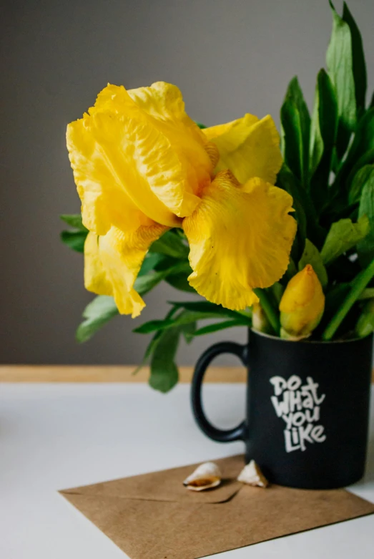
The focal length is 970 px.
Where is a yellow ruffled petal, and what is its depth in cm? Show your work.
Pixel: (239, 240)
Edge pixels: (220, 303), (256, 178)
Apparent span = √((256 − 220)² + (303 − 178)²) = 130 px
True span ≈ 7.2 cm
Depth = focal length × true span / apparent span = 970 × 7.2 / 130 = 53.7 cm
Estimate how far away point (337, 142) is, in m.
0.638
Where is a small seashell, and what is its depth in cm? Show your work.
Pixel: (204, 477)
Edge pixels: (184, 486), (219, 469)
Apparent span = √((219 − 184)² + (486 − 469)²) = 39 px
True span ≈ 2.5 cm
Depth = focal length × true span / apparent span = 970 × 2.5 / 39 = 62.2 cm
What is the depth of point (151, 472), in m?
0.645
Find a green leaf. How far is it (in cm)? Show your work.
Pixel: (322, 135)
Edge pixels: (320, 205), (325, 72)
Apparent span = √((325 − 320)² + (205 − 72)²) = 133 px
True span ≈ 8.5 cm
Depth = focal length × true span / apparent span = 970 × 8.5 / 133 = 62.0 cm
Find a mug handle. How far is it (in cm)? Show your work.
Pixel: (197, 394)
Edge pixels: (214, 440), (216, 343)
Apparent span = √((216 − 214)² + (440 − 343)²) = 97 px
True span ≈ 6.6 cm
Depth = focal length × true span / apparent span = 970 × 6.6 / 97 = 66.0 cm
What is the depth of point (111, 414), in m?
0.758
